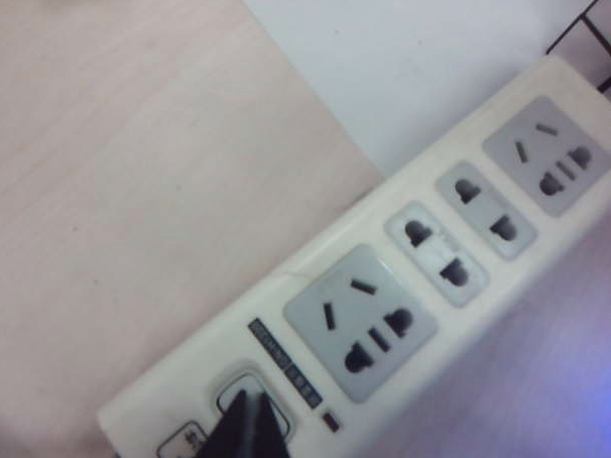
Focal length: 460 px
Q: How far is the power strip from the fingertips along the camera's axes (x right, y down, z forward)? Express x, y, z in centimetres as the signed offset from the fingertips to it.
A: (2.5, -0.6, 3.9)
Q: Output the position of the button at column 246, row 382 minus the position of the fingertips, along camera axes x right, y down, z forward, in centimetres.
A: (-0.5, 0.8, 3.2)
